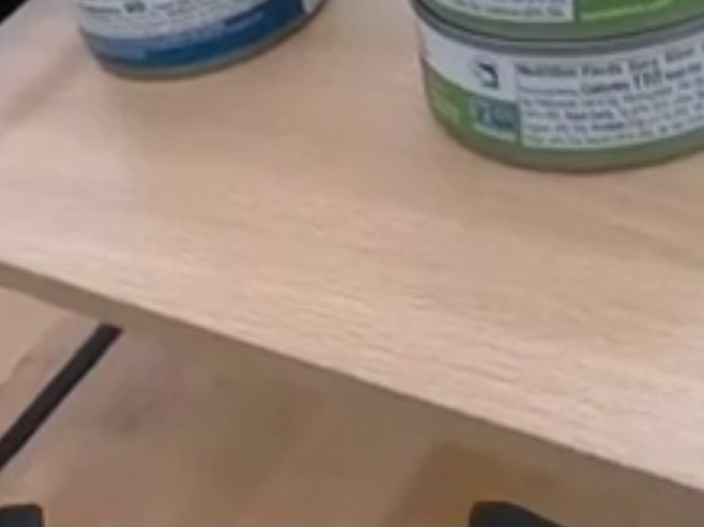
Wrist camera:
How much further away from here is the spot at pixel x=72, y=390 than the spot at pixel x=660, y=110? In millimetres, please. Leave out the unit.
206
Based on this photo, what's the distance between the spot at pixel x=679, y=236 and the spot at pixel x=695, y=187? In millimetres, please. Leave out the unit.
16
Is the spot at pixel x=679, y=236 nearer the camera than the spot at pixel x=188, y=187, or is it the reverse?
spot at pixel x=679, y=236
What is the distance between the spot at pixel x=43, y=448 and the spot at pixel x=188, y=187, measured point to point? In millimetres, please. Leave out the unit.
193
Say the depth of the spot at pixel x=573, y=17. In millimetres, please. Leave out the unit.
228
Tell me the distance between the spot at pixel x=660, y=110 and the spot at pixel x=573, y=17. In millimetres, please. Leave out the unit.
30
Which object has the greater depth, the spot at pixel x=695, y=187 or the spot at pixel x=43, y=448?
spot at pixel x=43, y=448
